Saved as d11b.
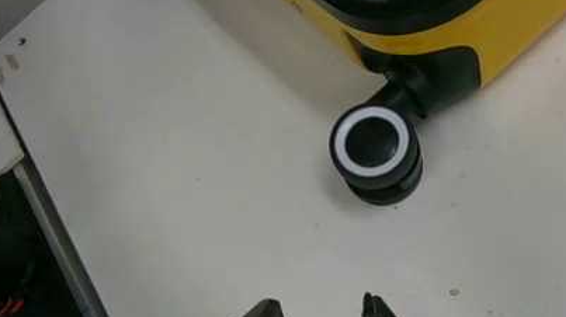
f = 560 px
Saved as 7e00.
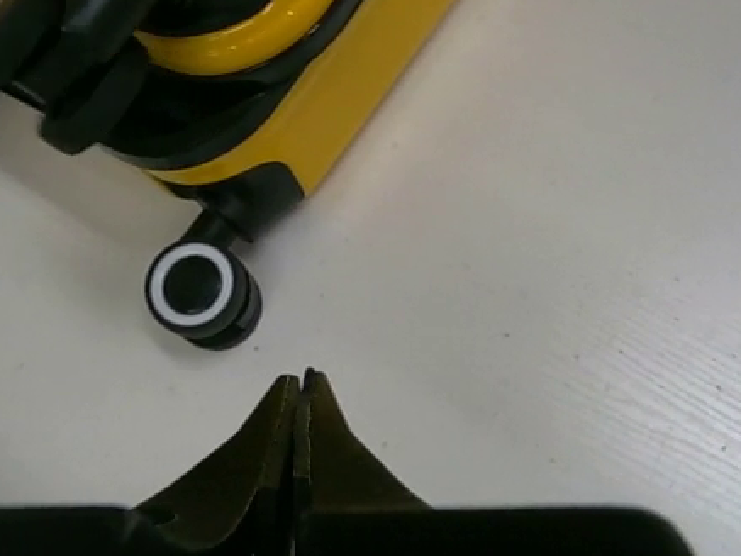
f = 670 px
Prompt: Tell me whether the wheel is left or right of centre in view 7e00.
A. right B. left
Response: B

